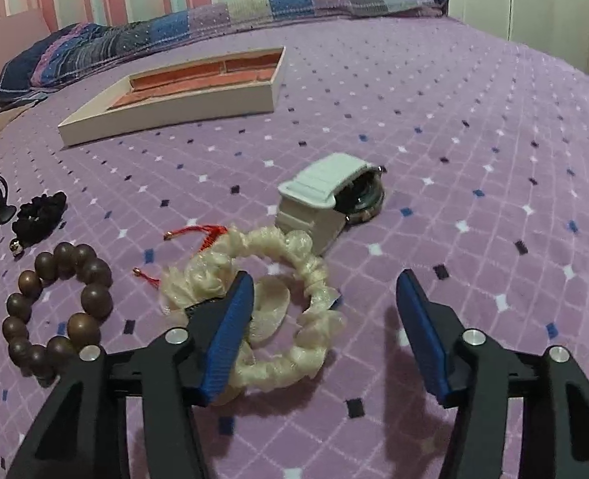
Quick one: depth of the spot at <449, 367>?
65 millimeters

distance from camera to the spot at <415, 296>?
94 millimeters

Is it the case that the spot at <237, 426> is closer to the camera than the spot at <88, 301>? Return a boolean.
true

Can you tell how far the spot at <506, 210> is from the camera?
160 millimeters

Is the spot at <341, 167> less than 400 millimeters away from where the picture was taken? Return a boolean.
true

What's the z-distance of the spot at <248, 384> from the camera?
100 millimeters

What is the distance between the spot at <341, 167> and the spot at <449, 367>, measured point to point?
117 millimeters

